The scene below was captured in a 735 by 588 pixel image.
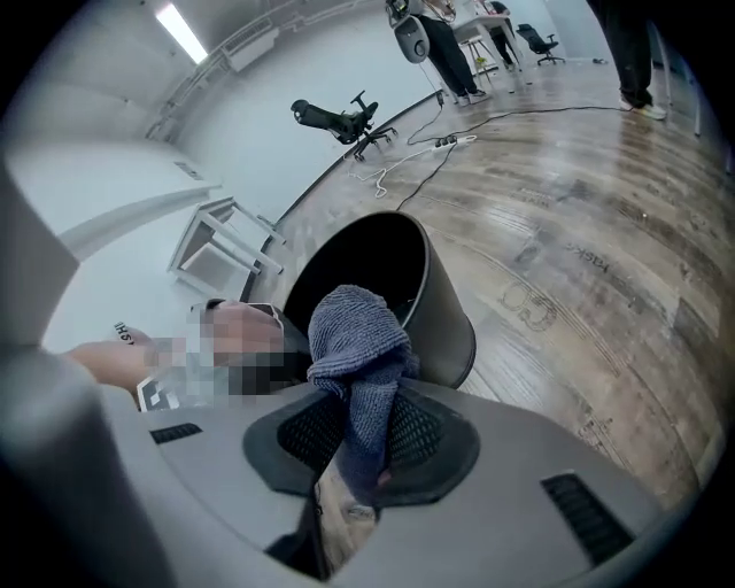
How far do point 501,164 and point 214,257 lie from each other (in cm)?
241.0

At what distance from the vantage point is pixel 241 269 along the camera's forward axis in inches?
73.06

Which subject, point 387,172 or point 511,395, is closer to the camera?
point 511,395

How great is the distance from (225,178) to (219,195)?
0.388 m

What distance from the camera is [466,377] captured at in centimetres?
26.0

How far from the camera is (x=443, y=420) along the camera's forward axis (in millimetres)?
52

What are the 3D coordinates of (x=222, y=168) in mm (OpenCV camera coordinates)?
(-2635, -2270, 2242)

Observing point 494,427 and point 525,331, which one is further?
point 525,331

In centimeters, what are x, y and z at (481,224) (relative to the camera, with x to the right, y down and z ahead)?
(31.0, -18.0, 39.9)

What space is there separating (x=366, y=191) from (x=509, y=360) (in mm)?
1169

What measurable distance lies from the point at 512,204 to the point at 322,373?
57.4 cm

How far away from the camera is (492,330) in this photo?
0.275 m

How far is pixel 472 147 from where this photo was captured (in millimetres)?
612

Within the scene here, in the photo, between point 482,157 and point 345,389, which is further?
point 482,157

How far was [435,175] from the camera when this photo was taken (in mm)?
664

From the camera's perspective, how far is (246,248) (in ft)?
3.777

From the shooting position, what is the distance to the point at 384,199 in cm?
83.6
